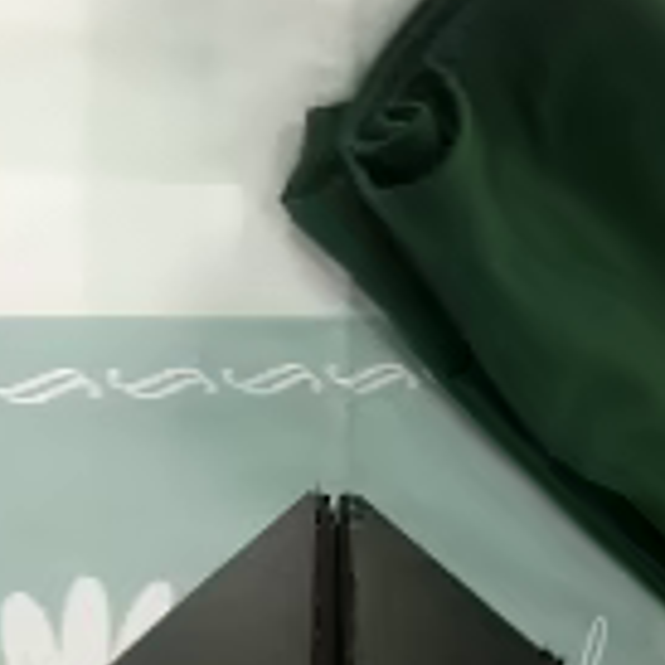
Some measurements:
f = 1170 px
Between the point at (512,555) and the point at (128,638), the one more in the foreground is the point at (128,638).
The distance from the camera to the point at (478,550) is 383 mm.
The distance between the lens and the point at (541,138) is 381 mm.
Along the camera's viewing axis, the point at (196,453) is 338 mm out.
